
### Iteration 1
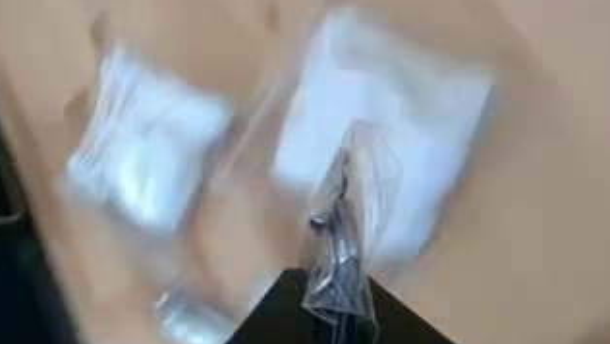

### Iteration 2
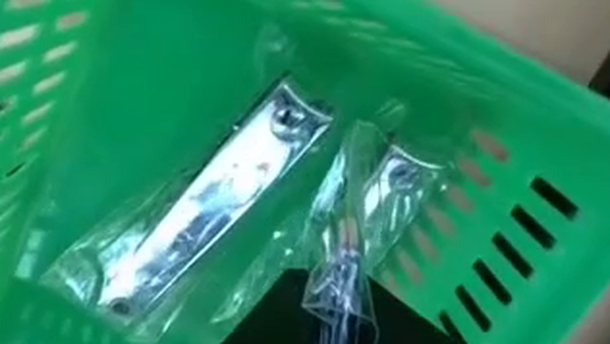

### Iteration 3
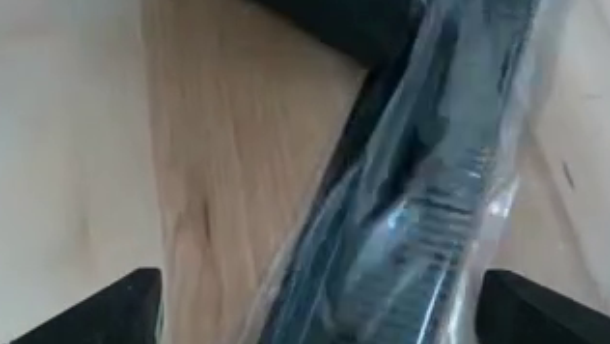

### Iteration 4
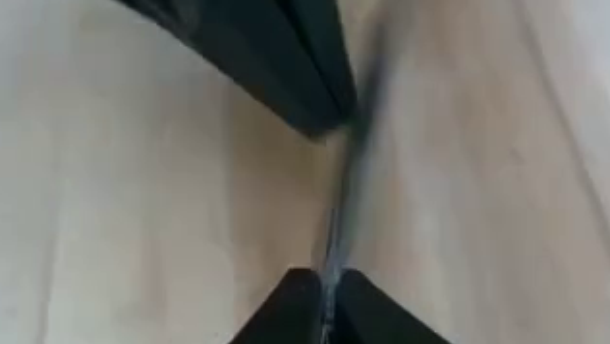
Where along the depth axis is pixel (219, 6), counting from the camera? 11.8 centimetres
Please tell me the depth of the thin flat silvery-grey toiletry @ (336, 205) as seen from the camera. 14.0 centimetres
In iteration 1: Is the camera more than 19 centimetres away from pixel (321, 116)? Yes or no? yes
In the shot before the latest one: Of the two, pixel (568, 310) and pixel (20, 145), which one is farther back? pixel (20, 145)
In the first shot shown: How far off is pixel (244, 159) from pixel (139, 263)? 8.7 centimetres
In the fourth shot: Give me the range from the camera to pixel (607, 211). 13.1 centimetres
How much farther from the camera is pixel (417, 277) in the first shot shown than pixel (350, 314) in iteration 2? 16.1 centimetres
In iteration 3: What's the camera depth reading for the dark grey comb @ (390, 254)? 11.9 centimetres
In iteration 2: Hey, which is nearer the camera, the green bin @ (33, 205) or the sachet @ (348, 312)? the sachet
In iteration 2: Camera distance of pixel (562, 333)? 11.4 centimetres
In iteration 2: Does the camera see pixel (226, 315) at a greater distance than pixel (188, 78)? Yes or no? yes
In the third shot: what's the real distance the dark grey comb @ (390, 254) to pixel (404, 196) 1.2 centimetres
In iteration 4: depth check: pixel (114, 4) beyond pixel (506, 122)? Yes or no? yes
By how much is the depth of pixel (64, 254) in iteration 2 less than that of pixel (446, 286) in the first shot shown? 8.7 centimetres
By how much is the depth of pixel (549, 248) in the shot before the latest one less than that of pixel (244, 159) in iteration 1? 17.4 centimetres
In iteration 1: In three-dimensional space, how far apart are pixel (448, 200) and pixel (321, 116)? 5.9 centimetres
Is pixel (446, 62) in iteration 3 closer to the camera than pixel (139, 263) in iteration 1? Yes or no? yes
